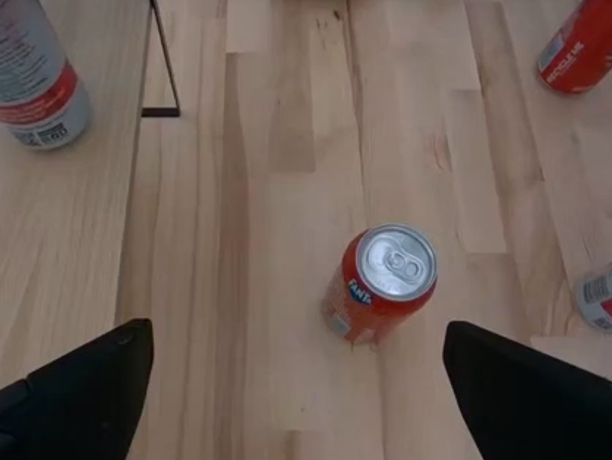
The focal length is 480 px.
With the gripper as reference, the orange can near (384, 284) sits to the right.
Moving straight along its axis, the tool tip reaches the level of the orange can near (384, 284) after 7.4 inches.
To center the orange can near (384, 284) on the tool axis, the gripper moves 2.7 inches right and 2.5 inches down.
